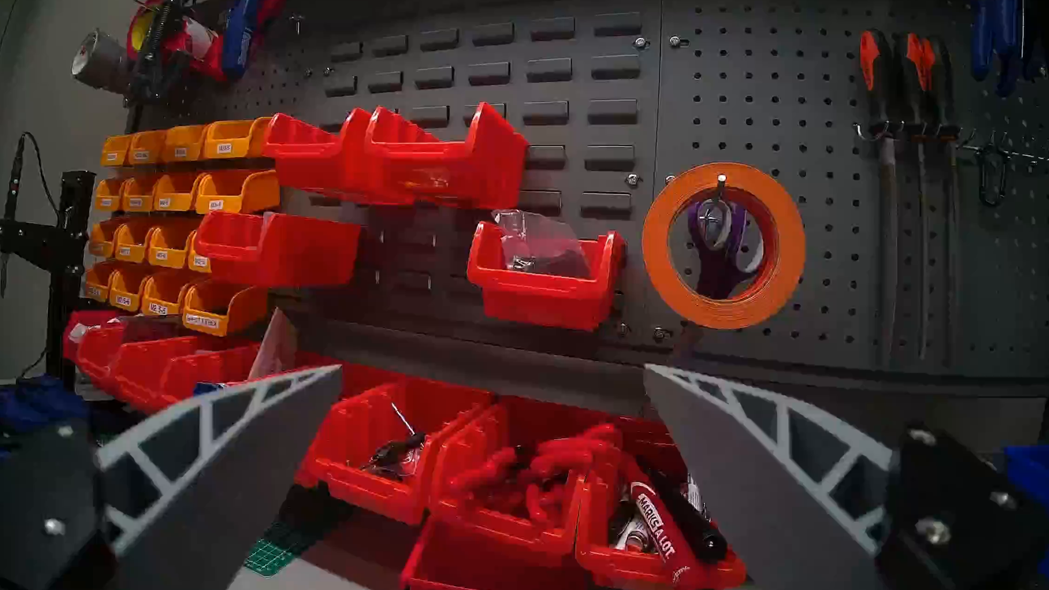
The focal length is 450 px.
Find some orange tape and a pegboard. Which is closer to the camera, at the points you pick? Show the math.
Orange tape: pixel (755, 191), depth ≈ 30.3 cm
Pegboard: pixel (528, 18), depth ≈ 51.7 cm
Comparison: 30.3 < 51.7
Answer: orange tape
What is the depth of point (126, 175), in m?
0.703
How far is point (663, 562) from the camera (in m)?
0.239
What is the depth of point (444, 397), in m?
0.459
